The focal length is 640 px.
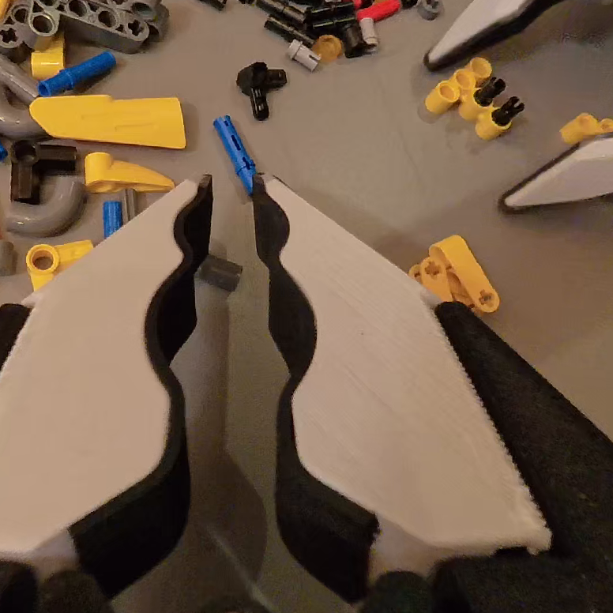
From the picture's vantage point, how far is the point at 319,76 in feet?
0.619

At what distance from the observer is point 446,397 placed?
0.084 meters

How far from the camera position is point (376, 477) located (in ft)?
0.242

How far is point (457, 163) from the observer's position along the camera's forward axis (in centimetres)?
19.7

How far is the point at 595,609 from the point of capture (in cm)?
6.5

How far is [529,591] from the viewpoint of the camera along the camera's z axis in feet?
0.216

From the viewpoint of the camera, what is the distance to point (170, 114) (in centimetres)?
16.1
